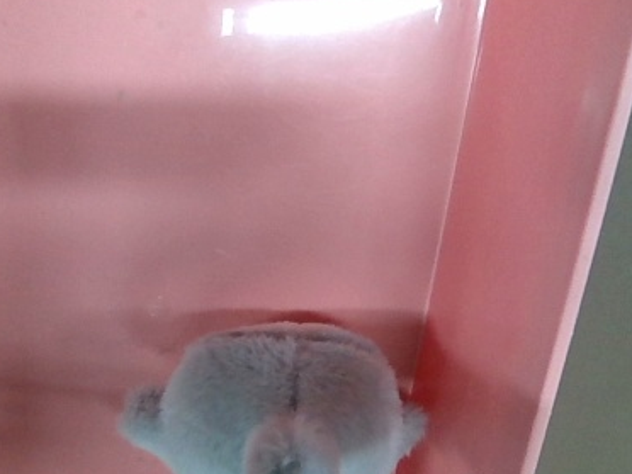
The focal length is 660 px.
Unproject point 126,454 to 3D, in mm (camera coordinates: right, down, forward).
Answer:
(-82, 94, 280)

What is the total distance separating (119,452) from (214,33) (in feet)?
0.58

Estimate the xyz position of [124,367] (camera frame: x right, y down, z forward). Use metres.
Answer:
(-0.079, 0.054, 0.269)

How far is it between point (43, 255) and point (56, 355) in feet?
0.14

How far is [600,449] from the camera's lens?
11.47 inches

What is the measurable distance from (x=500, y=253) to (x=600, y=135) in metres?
0.06

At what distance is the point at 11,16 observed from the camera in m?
0.23

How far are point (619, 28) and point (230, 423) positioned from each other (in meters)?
0.15

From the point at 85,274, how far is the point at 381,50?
0.14 metres

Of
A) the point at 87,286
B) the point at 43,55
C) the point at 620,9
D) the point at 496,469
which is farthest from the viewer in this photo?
the point at 87,286

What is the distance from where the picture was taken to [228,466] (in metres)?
0.20

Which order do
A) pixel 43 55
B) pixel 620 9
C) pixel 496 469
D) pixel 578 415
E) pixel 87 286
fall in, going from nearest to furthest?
pixel 620 9 → pixel 496 469 → pixel 43 55 → pixel 87 286 → pixel 578 415

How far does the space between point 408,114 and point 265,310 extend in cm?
9.5

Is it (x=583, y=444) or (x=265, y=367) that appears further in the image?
(x=583, y=444)

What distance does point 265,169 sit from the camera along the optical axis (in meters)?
0.25

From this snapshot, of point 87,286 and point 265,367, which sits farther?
point 87,286

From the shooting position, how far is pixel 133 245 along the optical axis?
0.26 metres

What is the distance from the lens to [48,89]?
239mm

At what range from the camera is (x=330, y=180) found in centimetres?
25.3

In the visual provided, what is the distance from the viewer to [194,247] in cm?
25.7

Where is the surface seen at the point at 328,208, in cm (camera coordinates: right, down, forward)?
(0.5, -1.1, 25.6)

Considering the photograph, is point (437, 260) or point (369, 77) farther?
point (437, 260)

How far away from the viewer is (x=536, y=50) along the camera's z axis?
7.84 inches
